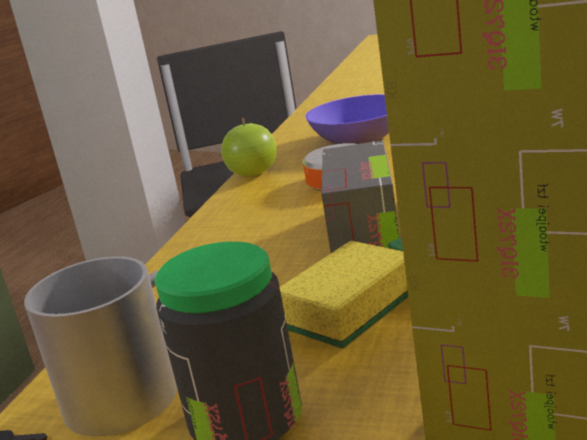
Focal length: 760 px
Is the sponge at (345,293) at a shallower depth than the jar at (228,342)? no
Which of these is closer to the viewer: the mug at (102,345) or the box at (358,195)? the mug
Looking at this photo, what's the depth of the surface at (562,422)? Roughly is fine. around 43 cm
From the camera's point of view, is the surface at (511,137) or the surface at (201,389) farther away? the surface at (201,389)
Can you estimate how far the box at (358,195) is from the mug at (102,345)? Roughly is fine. around 29 cm
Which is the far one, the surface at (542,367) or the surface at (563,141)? the surface at (542,367)
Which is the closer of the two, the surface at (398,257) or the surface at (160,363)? the surface at (160,363)
